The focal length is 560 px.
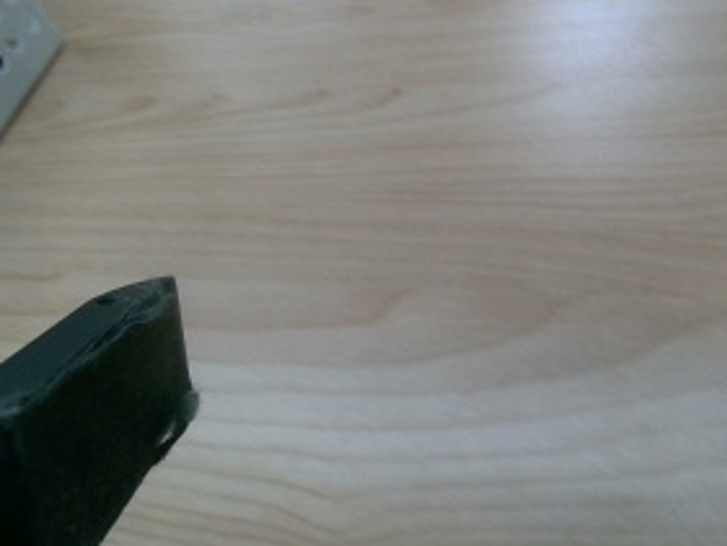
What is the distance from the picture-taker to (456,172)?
20.7 cm

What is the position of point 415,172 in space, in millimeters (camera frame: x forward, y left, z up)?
(211, -20, 38)

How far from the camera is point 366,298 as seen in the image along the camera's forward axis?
188 mm

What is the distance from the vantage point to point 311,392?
0.176 m

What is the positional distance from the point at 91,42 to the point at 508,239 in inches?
9.86

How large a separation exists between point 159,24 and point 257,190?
142 millimetres

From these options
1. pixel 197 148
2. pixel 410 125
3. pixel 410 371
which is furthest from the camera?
pixel 197 148

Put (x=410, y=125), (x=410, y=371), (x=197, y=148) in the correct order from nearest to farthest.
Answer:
(x=410, y=371) < (x=410, y=125) < (x=197, y=148)

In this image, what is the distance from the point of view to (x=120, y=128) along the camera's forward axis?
0.866 feet

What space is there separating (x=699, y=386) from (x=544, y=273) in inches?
2.18

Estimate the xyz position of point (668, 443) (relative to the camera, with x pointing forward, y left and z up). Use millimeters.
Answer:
(143, -82, -46)

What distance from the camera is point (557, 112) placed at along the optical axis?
0.691ft

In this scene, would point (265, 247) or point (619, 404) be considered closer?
point (619, 404)

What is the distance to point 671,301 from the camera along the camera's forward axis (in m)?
0.163

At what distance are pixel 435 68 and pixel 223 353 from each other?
0.478 ft

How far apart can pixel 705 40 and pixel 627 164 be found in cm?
7.5

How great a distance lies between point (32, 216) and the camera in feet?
0.806

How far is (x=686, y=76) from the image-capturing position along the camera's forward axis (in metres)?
0.206

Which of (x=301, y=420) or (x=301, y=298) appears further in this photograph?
(x=301, y=298)

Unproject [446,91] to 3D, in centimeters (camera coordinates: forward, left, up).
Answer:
(23.0, -3.5, 7.5)

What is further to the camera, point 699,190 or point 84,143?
point 84,143

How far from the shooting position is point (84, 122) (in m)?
0.271
